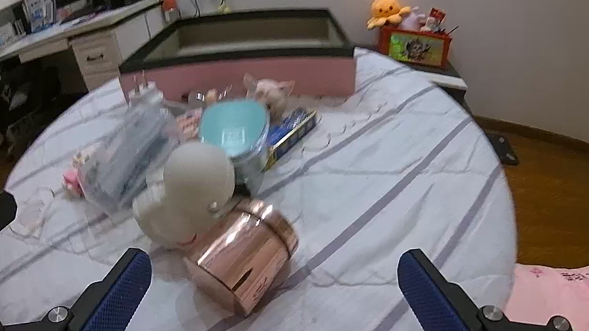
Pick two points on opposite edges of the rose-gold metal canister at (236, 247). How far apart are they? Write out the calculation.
True size ≈ 4.2 cm
Opposite edges: (210, 228), (275, 275)
Apparent size = √((275 − 210)² + (275 − 228)²) = 80 px
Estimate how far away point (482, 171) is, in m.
0.214
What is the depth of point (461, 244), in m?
0.164
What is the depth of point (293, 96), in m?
0.322
